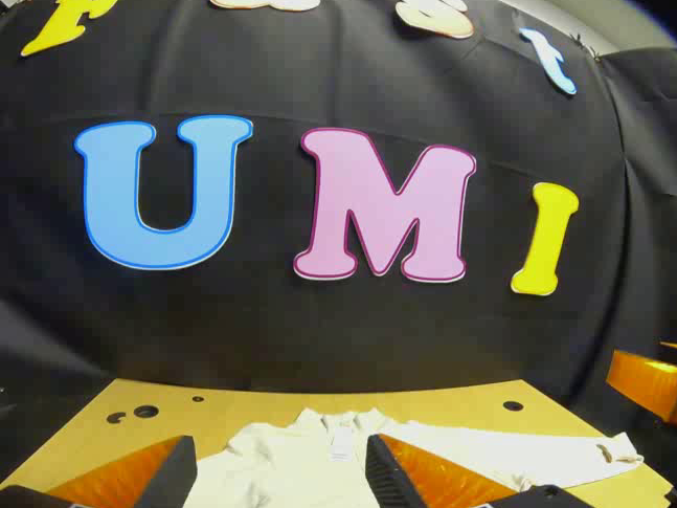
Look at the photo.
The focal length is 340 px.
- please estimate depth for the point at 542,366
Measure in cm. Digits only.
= 78.5
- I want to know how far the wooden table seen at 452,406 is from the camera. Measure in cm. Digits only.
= 67.0
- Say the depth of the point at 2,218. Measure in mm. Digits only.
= 459
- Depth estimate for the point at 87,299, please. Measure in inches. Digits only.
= 22.0
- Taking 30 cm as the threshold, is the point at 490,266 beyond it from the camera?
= Yes.
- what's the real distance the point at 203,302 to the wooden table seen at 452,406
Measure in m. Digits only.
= 0.613
